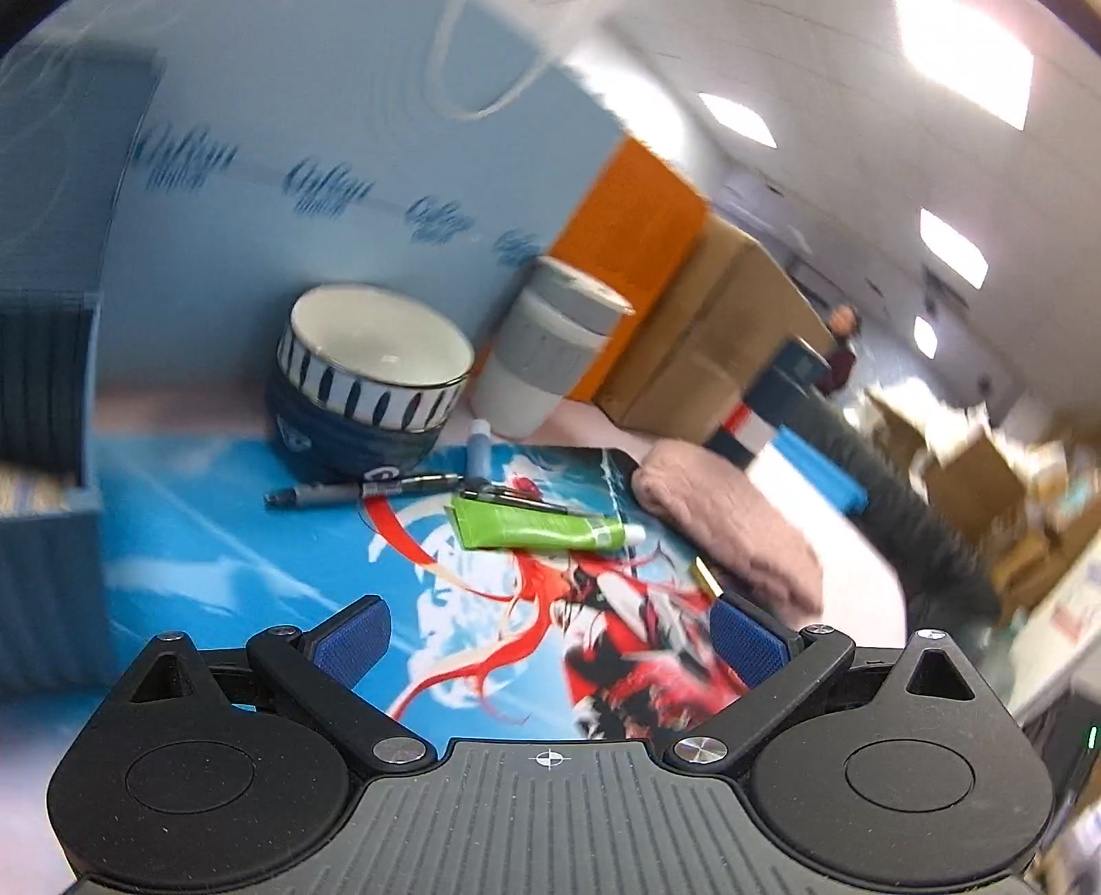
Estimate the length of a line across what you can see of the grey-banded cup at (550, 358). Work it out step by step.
Actual span ≈ 7.7 cm
Endpoints: (498, 329), (582, 376)
Span in pixels = √((582 - 498)² + (376 - 329)²) = 96 px
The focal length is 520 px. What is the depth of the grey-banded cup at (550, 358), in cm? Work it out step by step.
Distance from the camera = focal length · actual span / span in pixels = 520 · 7.7 / 96 = 41.7 cm
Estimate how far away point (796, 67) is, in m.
2.220
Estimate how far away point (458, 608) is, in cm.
25.4
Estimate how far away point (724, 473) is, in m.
0.511
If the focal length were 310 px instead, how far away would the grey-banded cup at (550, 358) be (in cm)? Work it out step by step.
Distance from the camera = focal length · actual span / span in pixels = 310 · 7.7 / 96 = 24.9 cm
